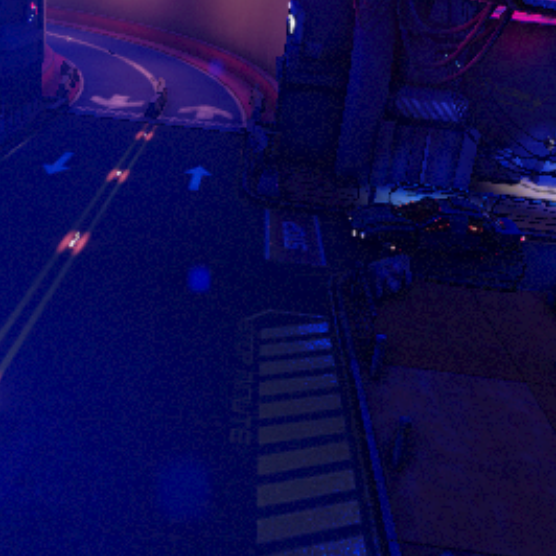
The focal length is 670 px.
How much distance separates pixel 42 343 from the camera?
15.2 metres

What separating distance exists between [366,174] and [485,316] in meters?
10.3

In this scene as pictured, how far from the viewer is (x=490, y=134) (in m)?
31.1

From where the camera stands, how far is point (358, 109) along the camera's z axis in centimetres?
2655

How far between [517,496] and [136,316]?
896 centimetres

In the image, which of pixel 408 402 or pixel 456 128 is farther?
pixel 456 128

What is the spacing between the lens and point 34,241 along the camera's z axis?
19.6 metres

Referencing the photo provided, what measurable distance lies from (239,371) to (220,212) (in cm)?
929

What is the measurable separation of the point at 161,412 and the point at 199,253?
7.40 m

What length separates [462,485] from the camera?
13289 mm

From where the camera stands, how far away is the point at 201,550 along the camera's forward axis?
37.0 ft

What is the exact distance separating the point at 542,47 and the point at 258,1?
2113 cm

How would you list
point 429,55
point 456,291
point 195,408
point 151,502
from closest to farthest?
point 151,502 < point 195,408 < point 456,291 < point 429,55

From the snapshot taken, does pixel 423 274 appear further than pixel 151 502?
Yes

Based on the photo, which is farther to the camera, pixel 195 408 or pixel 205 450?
pixel 195 408

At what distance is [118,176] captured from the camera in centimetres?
2531

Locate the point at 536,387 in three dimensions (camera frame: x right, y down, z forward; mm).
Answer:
(5728, 2289, 16499)

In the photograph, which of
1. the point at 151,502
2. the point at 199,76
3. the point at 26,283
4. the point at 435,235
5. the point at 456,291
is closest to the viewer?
the point at 151,502

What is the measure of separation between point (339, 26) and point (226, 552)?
22.5 meters

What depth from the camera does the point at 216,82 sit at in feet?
146

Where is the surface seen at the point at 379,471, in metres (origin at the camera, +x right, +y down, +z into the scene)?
(1.76, 3.36, 13.24)

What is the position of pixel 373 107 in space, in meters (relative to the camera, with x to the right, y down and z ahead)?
(3.76, -6.92, 26.52)

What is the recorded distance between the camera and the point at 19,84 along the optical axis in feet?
90.5
